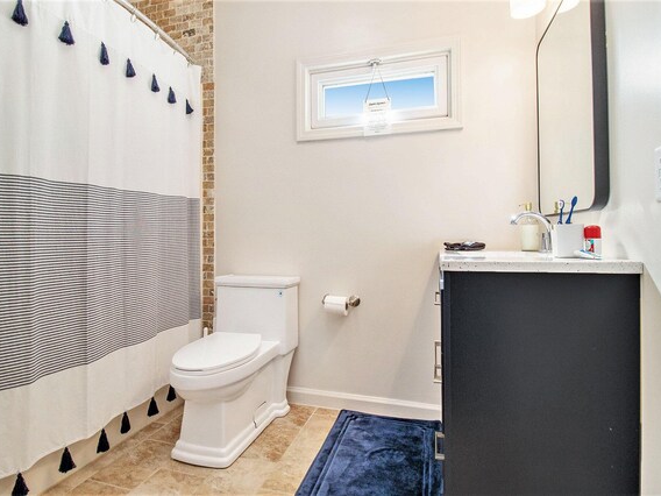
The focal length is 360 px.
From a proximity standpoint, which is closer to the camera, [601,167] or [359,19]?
[601,167]

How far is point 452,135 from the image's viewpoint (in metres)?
1.95

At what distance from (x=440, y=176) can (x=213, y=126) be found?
152cm

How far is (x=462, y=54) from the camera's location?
6.35 feet

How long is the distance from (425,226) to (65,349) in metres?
1.77

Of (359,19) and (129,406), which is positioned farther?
(359,19)

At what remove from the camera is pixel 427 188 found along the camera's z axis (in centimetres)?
200

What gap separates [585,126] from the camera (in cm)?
124

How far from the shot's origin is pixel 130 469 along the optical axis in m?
1.61

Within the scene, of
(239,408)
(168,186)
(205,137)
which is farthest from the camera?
(205,137)

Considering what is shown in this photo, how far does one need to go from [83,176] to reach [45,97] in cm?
32

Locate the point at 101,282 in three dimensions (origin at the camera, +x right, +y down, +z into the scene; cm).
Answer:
(-103, 16, 165)

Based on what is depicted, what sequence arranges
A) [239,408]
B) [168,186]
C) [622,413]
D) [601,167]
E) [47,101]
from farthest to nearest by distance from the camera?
[168,186]
[239,408]
[47,101]
[601,167]
[622,413]

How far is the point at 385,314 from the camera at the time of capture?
2.08m

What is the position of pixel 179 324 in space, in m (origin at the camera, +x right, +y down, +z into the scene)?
(-0.89, 0.45, 2.15)

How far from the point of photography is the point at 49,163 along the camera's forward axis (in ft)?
4.70

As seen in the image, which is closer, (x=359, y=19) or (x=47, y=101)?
(x=47, y=101)

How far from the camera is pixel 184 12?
99.0 inches

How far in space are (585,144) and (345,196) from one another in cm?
121

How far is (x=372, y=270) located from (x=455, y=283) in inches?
41.6

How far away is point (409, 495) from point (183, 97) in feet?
7.86

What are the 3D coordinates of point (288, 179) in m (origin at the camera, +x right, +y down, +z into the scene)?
(-0.26, -0.43, 2.26)

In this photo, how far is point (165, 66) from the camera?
2.08m
